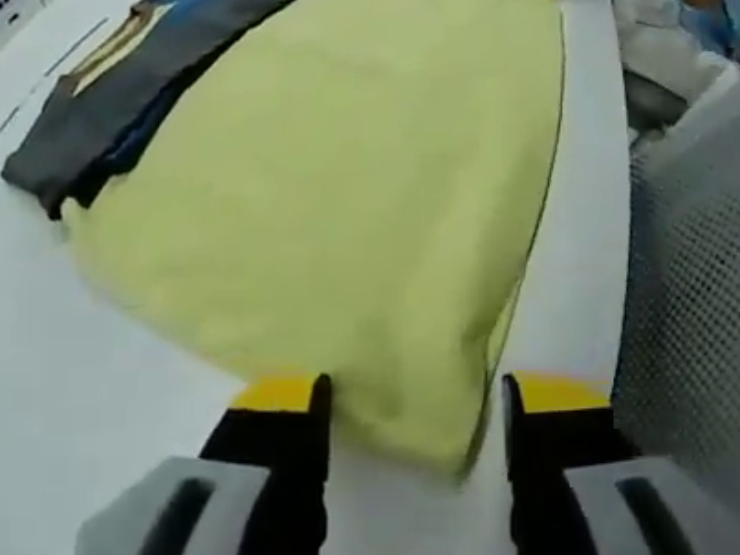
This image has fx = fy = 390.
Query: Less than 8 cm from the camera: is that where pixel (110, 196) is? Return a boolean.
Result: False
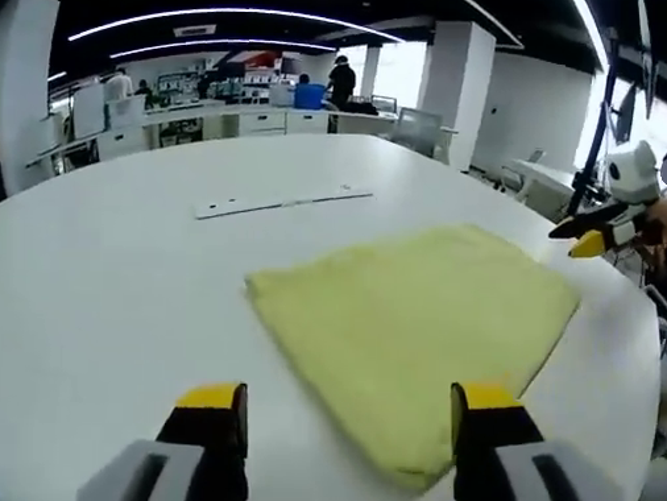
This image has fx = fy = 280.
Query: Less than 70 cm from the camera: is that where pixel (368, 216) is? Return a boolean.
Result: True
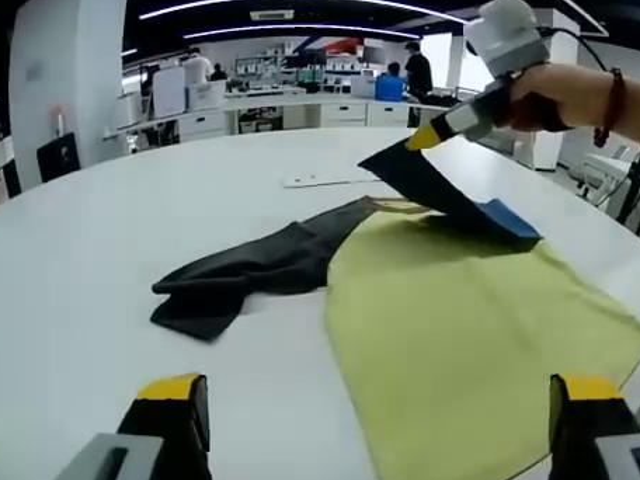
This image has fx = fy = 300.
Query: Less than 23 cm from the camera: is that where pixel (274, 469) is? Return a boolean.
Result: True
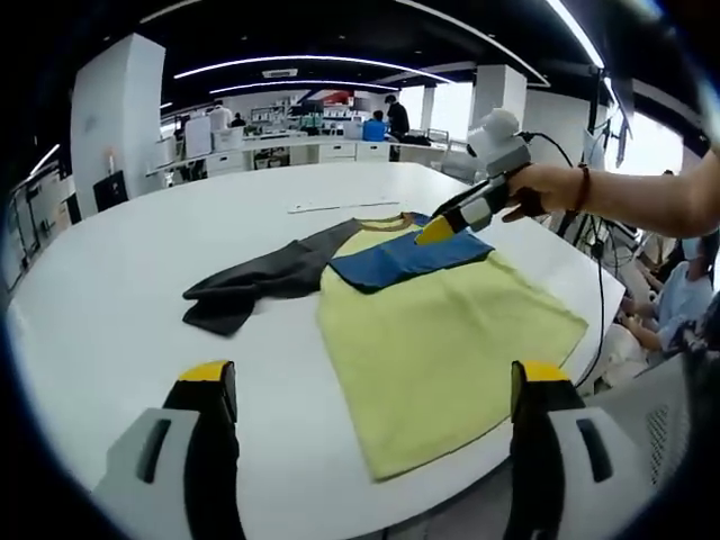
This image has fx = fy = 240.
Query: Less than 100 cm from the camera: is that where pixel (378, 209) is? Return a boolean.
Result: True
